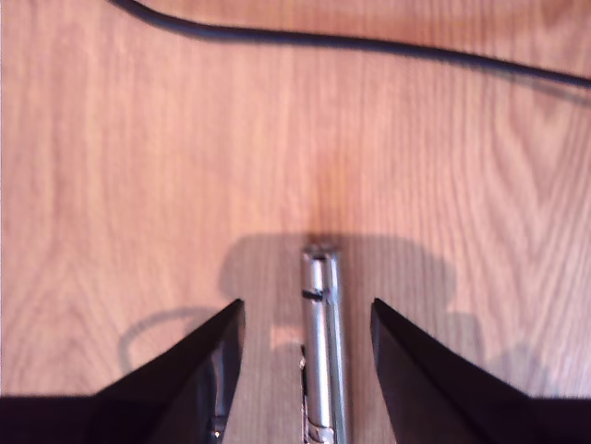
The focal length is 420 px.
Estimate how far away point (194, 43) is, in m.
0.155
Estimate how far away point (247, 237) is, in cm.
16.8
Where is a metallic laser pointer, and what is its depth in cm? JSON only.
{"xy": [325, 401], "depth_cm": 16.4}
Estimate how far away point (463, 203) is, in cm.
17.9
